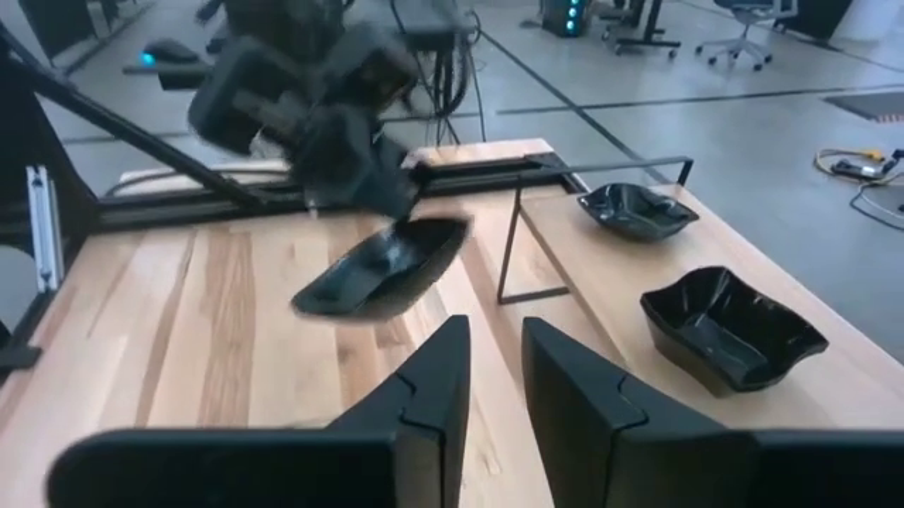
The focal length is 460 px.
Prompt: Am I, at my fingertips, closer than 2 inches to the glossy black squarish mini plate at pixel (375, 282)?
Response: No.

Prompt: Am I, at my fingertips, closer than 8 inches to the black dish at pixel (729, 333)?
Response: No.

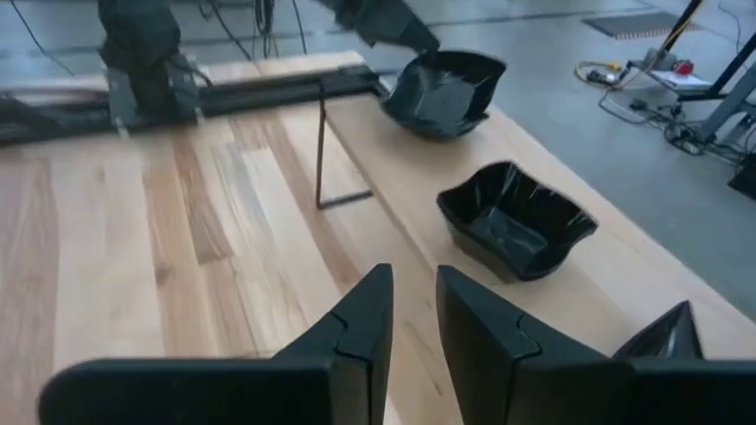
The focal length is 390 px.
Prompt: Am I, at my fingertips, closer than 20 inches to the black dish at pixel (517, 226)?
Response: Yes.

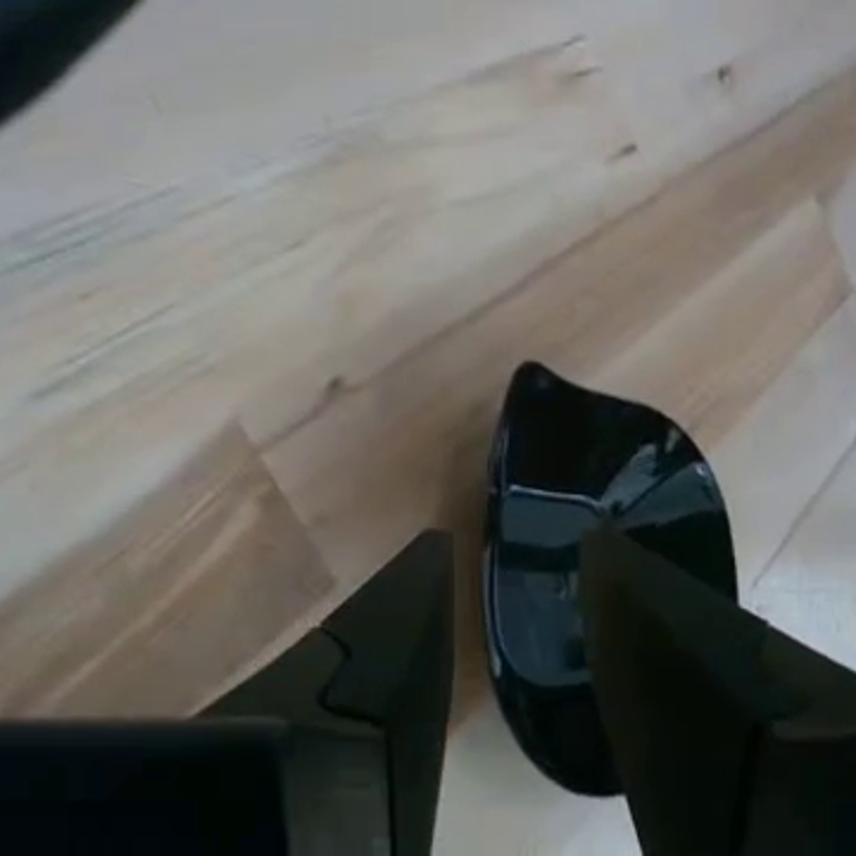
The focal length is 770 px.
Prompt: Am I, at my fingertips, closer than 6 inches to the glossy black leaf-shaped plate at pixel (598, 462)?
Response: Yes.

